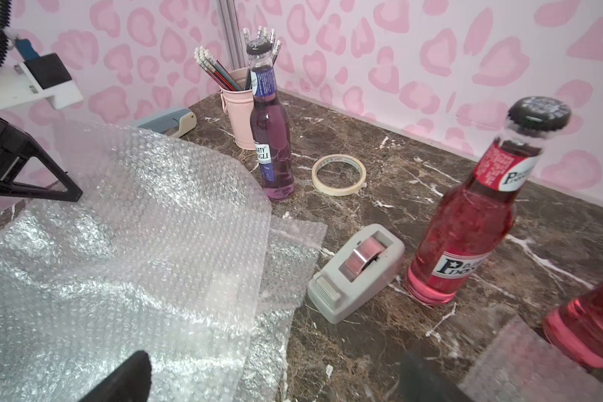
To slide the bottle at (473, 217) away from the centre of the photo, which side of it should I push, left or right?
Left
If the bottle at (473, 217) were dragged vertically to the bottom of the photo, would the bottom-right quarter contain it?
Yes
